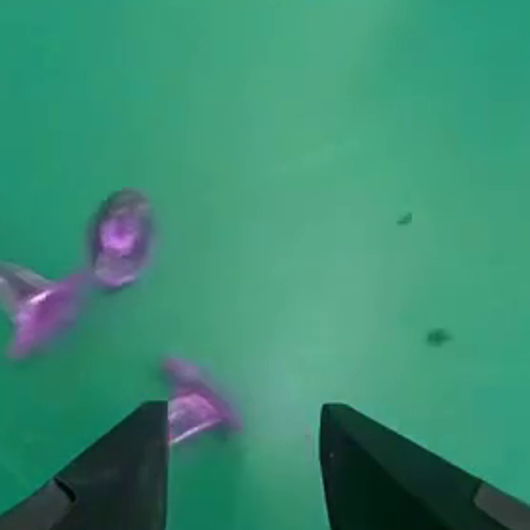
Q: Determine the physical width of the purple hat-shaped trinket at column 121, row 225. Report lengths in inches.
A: 0.6 inches
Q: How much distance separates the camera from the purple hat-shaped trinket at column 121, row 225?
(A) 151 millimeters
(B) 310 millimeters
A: A
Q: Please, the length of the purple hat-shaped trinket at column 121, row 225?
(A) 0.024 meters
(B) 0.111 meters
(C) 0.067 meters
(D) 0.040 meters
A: A
